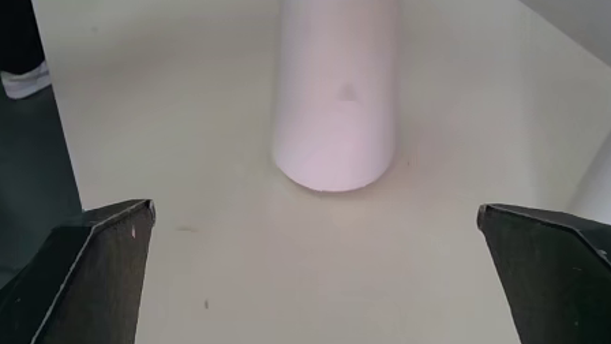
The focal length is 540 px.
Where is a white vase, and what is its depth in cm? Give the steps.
Pixel: (334, 138)
Edges: (280, 58), (396, 64)
Span in pixels = sqrt((396 - 280)^2 + (64 - 58)^2) = 116 px
Real span ≈ 6.4 cm
Depth = focal length * real span / span in pixels = 540 * 6.4 / 116 = 29.8 cm
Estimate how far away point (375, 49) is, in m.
0.279
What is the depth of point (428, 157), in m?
0.365
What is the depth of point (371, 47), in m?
0.276
